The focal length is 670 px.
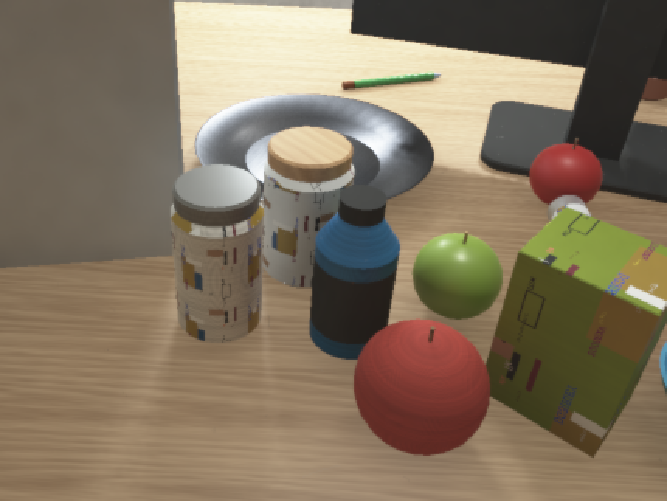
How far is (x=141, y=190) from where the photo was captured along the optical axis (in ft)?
1.67

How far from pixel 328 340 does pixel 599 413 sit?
0.17 meters

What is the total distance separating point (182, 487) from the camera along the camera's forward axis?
384 mm

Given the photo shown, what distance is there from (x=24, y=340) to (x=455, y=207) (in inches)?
15.55

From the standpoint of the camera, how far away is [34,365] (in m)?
0.45

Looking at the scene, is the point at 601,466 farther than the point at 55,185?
No

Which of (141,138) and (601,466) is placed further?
(141,138)

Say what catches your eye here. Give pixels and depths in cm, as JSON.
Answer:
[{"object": "jar", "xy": [301, 197], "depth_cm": 47.5}, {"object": "box", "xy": [582, 324], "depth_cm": 39.0}, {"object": "bottle", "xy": [352, 273], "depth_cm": 43.0}]

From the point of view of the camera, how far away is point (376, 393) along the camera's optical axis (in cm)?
38.5

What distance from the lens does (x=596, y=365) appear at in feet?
1.30

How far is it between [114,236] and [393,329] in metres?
0.25

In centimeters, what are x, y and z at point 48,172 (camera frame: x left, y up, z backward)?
(21.2, 5.8, -48.1)

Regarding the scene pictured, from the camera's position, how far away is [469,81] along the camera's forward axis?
898 millimetres

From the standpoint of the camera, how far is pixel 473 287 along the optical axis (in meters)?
0.48

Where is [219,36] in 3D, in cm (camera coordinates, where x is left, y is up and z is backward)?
(17.1, 32.2, -98.0)

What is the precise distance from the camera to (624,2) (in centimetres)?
63.4

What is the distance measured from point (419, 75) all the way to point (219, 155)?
0.34 metres
